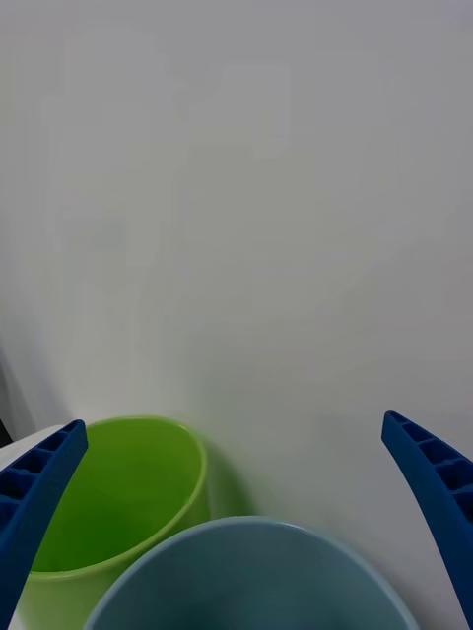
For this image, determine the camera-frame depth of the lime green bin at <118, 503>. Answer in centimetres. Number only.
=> 38.7
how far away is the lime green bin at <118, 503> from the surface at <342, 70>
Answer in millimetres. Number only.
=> 403
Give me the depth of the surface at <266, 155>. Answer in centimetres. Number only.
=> 21.2
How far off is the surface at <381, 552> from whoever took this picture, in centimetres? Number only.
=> 23.0
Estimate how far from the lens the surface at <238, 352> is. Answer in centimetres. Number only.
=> 28.1
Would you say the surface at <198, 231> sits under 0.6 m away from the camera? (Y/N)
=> Y
